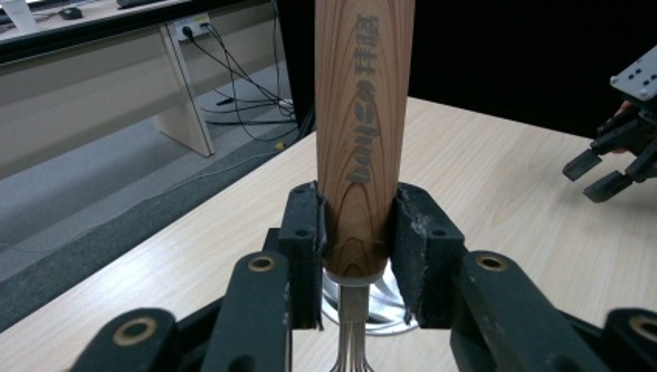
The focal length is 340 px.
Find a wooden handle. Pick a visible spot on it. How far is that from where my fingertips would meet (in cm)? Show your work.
Where the fingertips would meet: pixel (358, 205), depth ≈ 11.2 cm
Wooden handle: pixel (363, 27), depth ≈ 8.0 cm
Ahead = object depth - fingertip depth = 8.0 - 11.2 = -3.2 cm
Right of the fingertips ≈ -0.2 cm
Down from the fingertips ≈ -4.4 cm
Total distance = √(ahead² + right² + down²) = √((-3.2)² + (-0.2)² + (-4.4)²) = 5.4 cm
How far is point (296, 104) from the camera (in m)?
1.513
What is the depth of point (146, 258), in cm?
40.3
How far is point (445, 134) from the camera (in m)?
0.574
